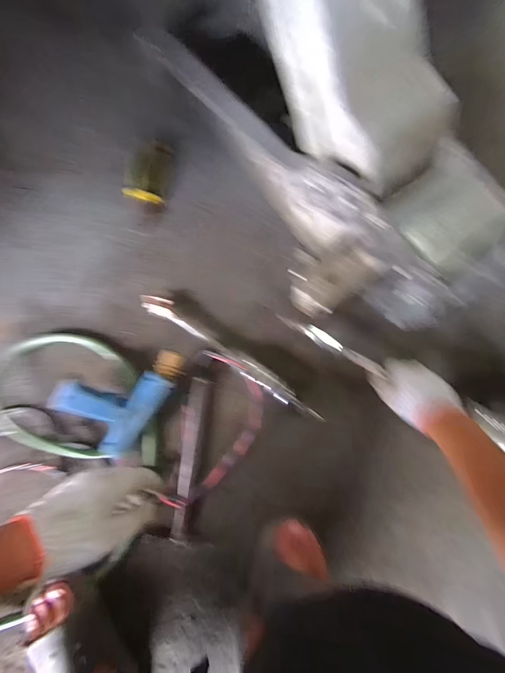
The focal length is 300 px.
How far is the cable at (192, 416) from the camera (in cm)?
53.3
